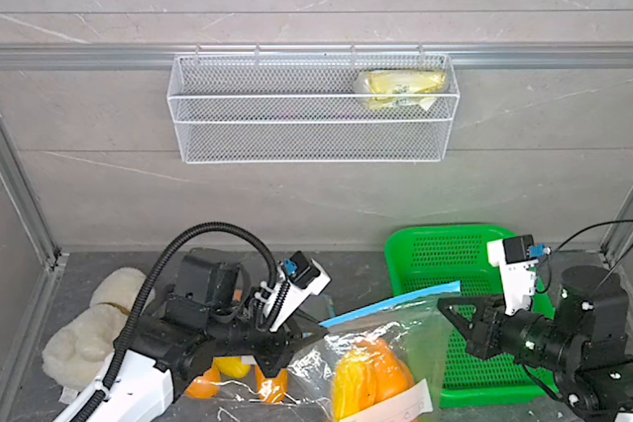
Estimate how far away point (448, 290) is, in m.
0.765
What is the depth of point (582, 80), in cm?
98.6
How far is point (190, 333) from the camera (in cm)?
59.2
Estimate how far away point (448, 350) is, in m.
0.807
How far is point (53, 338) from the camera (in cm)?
96.5
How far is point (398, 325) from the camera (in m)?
0.790
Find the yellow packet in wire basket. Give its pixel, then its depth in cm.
(388, 89), 86.4 cm
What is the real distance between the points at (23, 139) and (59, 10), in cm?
27.2
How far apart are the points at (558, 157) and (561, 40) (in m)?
0.238
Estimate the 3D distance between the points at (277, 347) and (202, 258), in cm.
14.7
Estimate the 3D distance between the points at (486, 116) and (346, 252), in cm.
37.6
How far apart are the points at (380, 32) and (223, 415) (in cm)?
66.4
